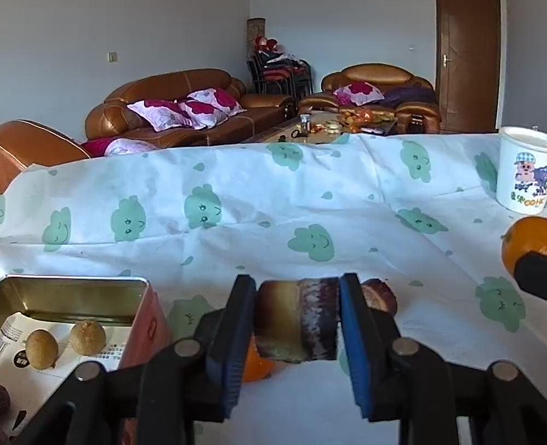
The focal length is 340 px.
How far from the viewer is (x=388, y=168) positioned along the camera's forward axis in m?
0.411

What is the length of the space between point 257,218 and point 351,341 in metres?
0.293

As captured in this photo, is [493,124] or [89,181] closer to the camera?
[89,181]

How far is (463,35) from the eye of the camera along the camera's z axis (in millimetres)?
3257

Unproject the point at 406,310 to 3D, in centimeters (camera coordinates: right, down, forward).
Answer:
(9.8, 6.7, 22.9)

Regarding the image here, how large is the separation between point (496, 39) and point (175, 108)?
3934mm

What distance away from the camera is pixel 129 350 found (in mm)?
156

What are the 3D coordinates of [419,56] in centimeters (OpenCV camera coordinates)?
(183.3, -209.7, 358.5)

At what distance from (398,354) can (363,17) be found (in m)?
4.568

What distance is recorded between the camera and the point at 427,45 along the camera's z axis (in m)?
3.485

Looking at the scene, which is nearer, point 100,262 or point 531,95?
point 100,262

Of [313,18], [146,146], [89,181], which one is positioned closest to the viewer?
[89,181]

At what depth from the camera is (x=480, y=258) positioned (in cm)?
27.2

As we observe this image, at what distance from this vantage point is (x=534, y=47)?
2.360m

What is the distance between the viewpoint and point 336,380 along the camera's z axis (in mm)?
184

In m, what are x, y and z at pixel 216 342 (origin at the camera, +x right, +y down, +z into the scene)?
(-0.015, 0.031, 0.083)

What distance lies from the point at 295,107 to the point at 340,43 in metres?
1.207

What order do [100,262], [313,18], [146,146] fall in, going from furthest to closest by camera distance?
1. [313,18]
2. [146,146]
3. [100,262]

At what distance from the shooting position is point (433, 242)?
0.306 m

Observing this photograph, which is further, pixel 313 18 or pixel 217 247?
pixel 313 18

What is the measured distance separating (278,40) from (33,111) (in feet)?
11.196

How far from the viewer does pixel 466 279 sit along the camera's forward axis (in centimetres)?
25.1

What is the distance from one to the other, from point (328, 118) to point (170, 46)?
1927mm
